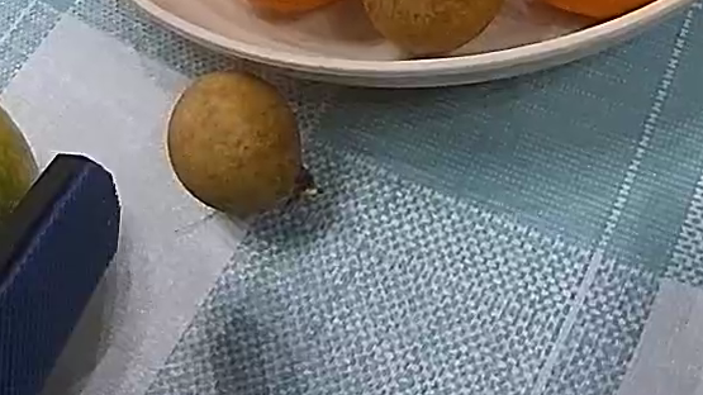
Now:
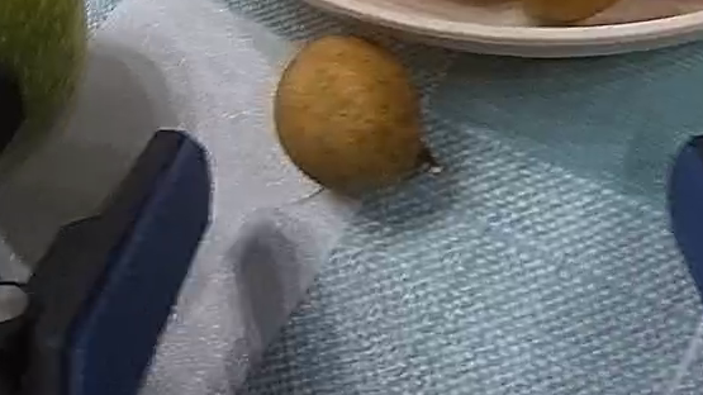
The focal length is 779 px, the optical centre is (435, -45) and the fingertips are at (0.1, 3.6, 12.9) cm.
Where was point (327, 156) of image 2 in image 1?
[212, 181]
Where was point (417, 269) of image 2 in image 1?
[300, 283]
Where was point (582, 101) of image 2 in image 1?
[451, 127]
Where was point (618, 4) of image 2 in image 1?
[481, 36]
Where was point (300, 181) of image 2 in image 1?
[195, 206]
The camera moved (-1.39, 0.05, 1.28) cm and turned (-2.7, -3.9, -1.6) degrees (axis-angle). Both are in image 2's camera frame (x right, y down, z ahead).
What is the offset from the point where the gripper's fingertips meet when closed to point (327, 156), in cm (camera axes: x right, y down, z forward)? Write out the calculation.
Match in image 1: (212, 181)
Lens distortion: too large to triangulate
Depth by eye ~ 11.6 cm
Right of the camera = (x - centre x) * depth / focal length = (327 - 435) * 11.6 / 779 = -1.6 cm
Down from the camera = (y - centre y) * depth / focal length = (156 - (-45)) * 11.6 / 779 = 3.0 cm
From the fingertips = (right, down, depth) - fingertips = (-1.6, 3.0, 11.6) - (0.1, 3.6, 12.9) = (-1.7, -0.6, -1.3) cm
If I closed now, would that point be between the fingertips? yes
